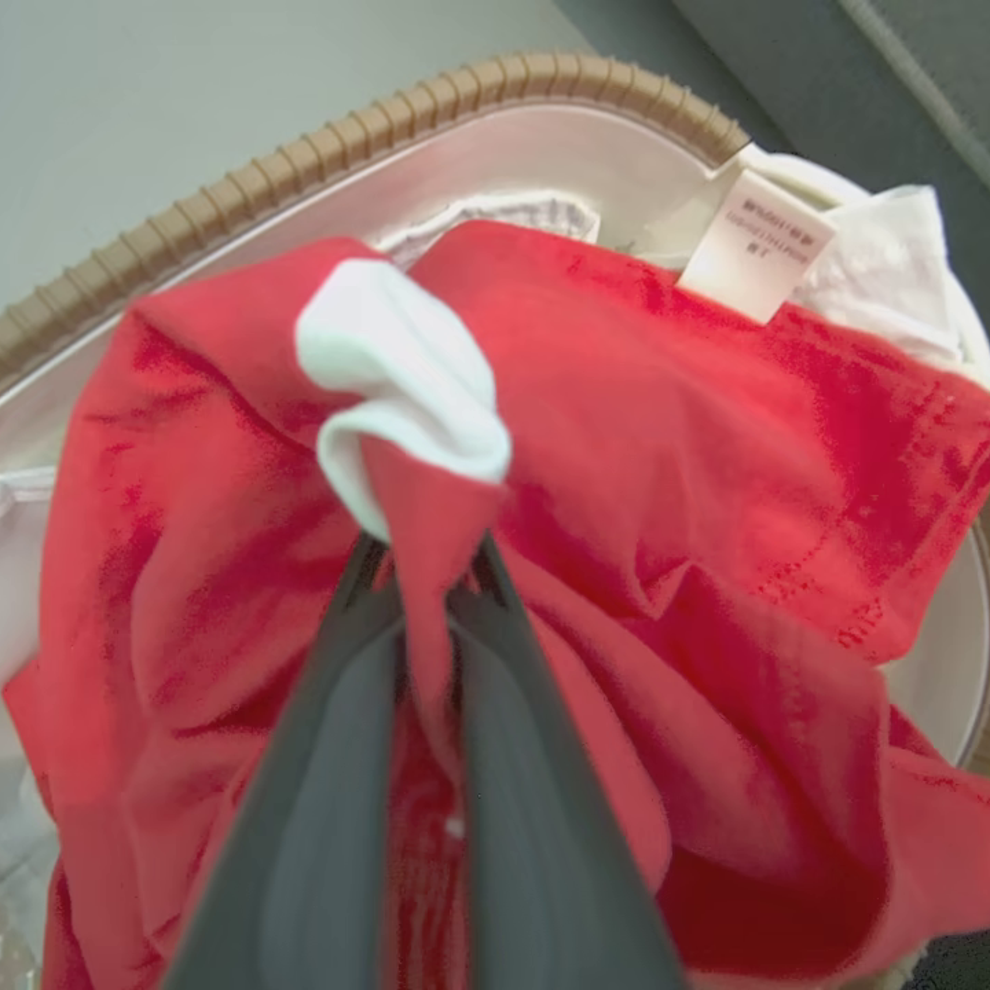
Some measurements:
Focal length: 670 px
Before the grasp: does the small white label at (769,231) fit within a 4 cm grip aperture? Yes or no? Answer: yes
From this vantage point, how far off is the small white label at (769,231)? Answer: Somewhere near 16.5 cm.
